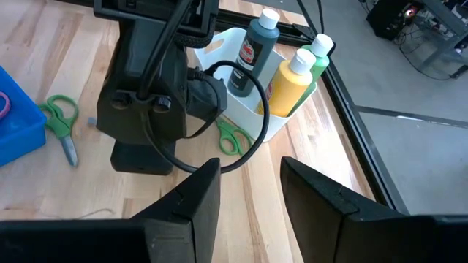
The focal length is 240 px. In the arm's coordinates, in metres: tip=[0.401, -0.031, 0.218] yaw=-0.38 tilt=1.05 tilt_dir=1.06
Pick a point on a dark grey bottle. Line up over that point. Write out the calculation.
Dark grey bottle: at (262, 35)
Spot straight below the gripper: below the picture
Offset right in the picture ≈ 0.052 m
Offset up in the picture ≈ 0.281 m
Picture right, in the arm's axes = (cos(yaw), sin(yaw)) = (cos(-0.38), sin(-0.38)) = (0.929, -0.371)
Picture up, in the arm's axes = (-sin(yaw), cos(yaw)) = (0.371, 0.929)
Move = offset right × picture right + offset up × picture up = 0.052 × (0.929, -0.371) + 0.281 × (0.371, 0.929) = (0.153, 0.242) m
Target = tip + move = (0.401, -0.031) + (0.153, 0.242) = (0.554, 0.211) m
Distance to move = √(0.153² + 0.242²) = 0.286 m
Lined up to begin with (within 0.02 m)? 0.286 ≥ 0.02, so no
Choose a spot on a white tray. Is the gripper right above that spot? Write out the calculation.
White tray: at (239, 112)
Spot straight below the gripper: below the picture
Offset right in the picture ≈ 0.043 m
Offset up in the picture ≈ 0.214 m
Picture right, in the arm's axes = (cos(yaw), sin(yaw)) = (cos(-0.38), sin(-0.38)) = (0.929, -0.371)
Picture up, in the arm's axes = (-sin(yaw), cos(yaw)) = (0.371, 0.929)
Move = offset right × picture right + offset up × picture up = 0.043 × (0.929, -0.371) + 0.214 × (0.371, 0.929) = (0.119, 0.183) m
Target = tip + move = (0.401, -0.031) + (0.119, 0.183) = (0.520, 0.152) m
Distance to move = √(0.119² + 0.183²) = 0.218 m
Lined up (within 0.02 m)? 0.218 ≥ 0.02, so no
